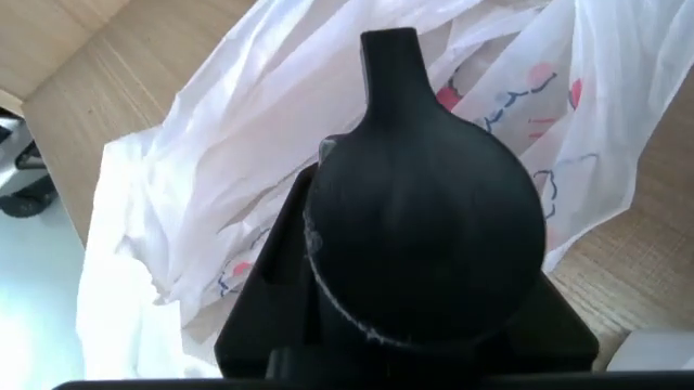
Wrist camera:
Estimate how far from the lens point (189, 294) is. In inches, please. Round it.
9
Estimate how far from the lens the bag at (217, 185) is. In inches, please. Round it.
10
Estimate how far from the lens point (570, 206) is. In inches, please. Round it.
6
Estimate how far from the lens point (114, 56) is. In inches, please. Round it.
16
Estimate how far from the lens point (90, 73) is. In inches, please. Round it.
16
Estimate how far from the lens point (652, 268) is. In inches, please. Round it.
7
